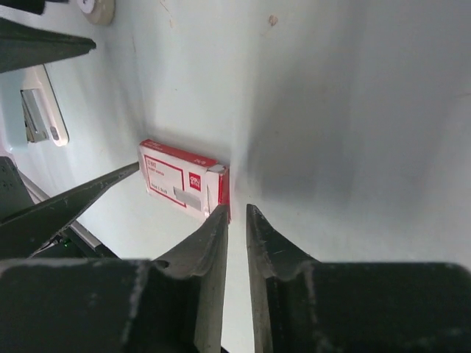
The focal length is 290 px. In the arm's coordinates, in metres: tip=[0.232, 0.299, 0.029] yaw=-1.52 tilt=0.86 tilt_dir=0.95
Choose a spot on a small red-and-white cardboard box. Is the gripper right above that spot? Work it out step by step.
Small red-and-white cardboard box: pixel (192, 180)
Spot straight below the gripper: (250, 203)
Gap right in the image ≈ -0.035 m
Gap up in the image ≈ 0.007 m
Image right, in the arm's axes = (cos(yaw), sin(yaw)) = (cos(-1.52), sin(-1.52)) = (0.051, -0.999)
Image up, in the arm's axes = (-sin(yaw), cos(yaw)) = (0.999, 0.051)
Move = gap right * image right + gap up * image up = -0.035 * (0.051, -0.999) + 0.007 * (0.999, 0.051) = (0.005, 0.035) m
Goal = tip + move = (0.232, 0.299) + (0.005, 0.035) = (0.237, 0.334) m
Distance to move = sqrt(0.005^2 + 0.035^2) = 0.035 m
Lined up (within 0.02 m)? 0.035 >= 0.02, so no
